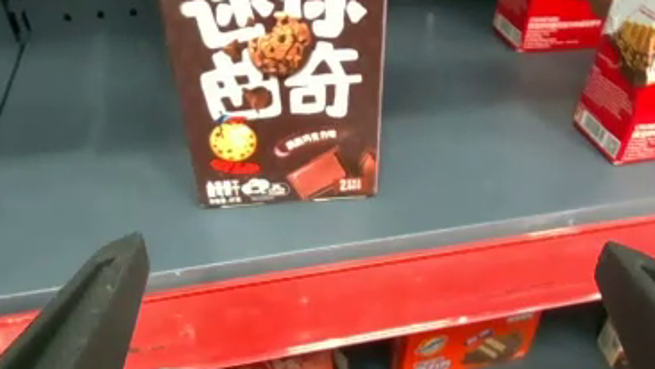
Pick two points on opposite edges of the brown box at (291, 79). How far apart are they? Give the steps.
Physical span ~ 8.8 cm
Opposite edges: (178, 79), (382, 79)
Span in the image = 382 - 178 = 204 px
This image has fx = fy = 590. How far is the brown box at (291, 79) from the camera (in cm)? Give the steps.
Depth = focal length * physical span / span in the image = 590 * 8.8 / 204 = 25.5 cm
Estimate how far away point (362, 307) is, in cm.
27.4
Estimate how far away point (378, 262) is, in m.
0.27
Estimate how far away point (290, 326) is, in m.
0.27
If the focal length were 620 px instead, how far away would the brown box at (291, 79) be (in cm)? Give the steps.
Depth = focal length * physical span / span in the image = 620 * 8.8 / 204 = 26.7 cm
